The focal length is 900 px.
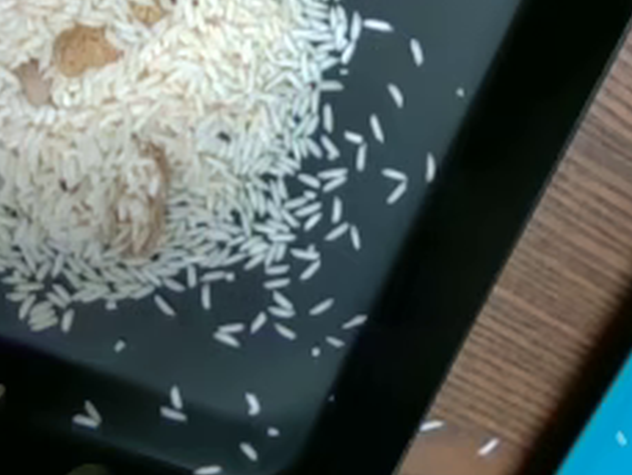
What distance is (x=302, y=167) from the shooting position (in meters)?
0.218

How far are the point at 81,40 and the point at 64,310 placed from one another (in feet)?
0.218

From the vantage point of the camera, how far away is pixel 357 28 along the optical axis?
0.685 ft

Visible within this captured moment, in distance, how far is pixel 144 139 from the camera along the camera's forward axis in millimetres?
210

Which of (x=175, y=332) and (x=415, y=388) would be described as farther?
(x=175, y=332)

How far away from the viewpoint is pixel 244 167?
0.216m

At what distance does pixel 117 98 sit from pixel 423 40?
72mm

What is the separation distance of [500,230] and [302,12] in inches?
2.67

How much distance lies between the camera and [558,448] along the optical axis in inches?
9.97

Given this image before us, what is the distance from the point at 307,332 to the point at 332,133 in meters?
0.052

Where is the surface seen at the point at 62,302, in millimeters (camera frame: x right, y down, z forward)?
(-61, 16, 224)

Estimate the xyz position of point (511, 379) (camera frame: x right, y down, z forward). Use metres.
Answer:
(0.054, 0.039, 0.245)

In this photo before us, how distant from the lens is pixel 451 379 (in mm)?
243

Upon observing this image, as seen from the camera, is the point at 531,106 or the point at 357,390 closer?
the point at 531,106

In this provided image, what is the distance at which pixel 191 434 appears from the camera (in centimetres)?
24.0

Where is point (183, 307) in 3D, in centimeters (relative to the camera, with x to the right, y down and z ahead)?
(-3.2, 1.7, 22.7)

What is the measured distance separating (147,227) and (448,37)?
0.085 metres

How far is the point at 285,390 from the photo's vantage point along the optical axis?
9.36 inches

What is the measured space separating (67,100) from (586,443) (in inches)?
6.32

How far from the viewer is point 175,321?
0.228 metres
